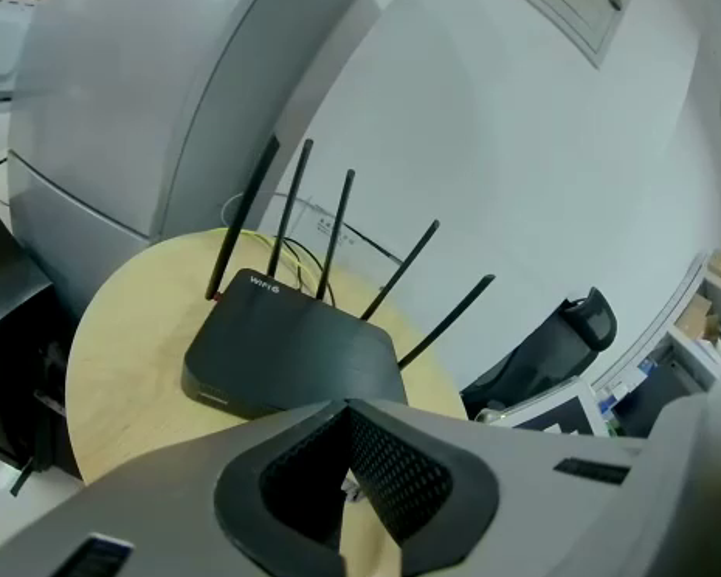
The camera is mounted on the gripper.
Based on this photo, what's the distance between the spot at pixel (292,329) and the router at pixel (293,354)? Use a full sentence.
The distance of the spot at pixel (292,329) from the router at pixel (293,354) is about 36 mm.

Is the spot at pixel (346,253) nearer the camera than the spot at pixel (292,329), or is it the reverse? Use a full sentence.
In the comparison between the spot at pixel (346,253) and the spot at pixel (292,329), the closer to the camera is the spot at pixel (292,329).

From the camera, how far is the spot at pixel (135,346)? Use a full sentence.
The depth of the spot at pixel (135,346) is 170 mm.

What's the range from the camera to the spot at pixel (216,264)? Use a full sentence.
The camera's distance to the spot at pixel (216,264) comes out to 233 mm.

